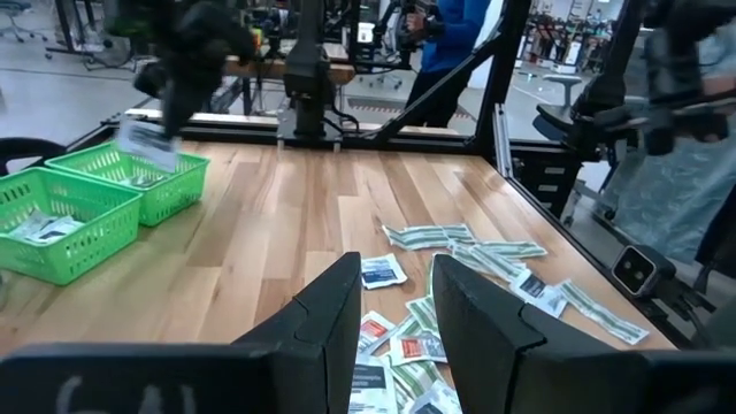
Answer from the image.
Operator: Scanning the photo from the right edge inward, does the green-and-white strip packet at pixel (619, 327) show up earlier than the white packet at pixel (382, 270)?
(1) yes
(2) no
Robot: 1
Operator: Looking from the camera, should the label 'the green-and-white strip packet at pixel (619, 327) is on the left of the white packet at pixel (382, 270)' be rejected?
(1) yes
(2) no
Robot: 1
